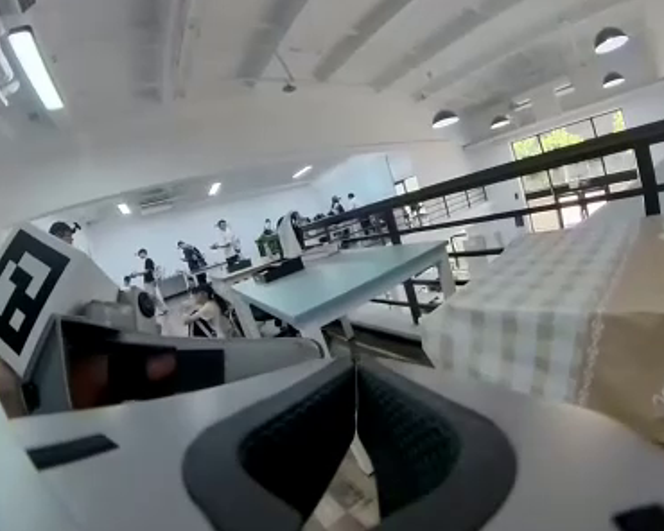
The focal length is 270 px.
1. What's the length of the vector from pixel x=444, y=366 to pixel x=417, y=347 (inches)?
Straight line: 41.9 in.
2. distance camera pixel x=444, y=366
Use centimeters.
Approximately 60.3 cm.
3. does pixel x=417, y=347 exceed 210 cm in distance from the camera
No.
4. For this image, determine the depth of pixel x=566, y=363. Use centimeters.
Roughly 37.6 cm from the viewpoint.
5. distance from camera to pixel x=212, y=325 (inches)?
107.4 in from the camera.
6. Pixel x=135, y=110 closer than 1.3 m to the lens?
No.
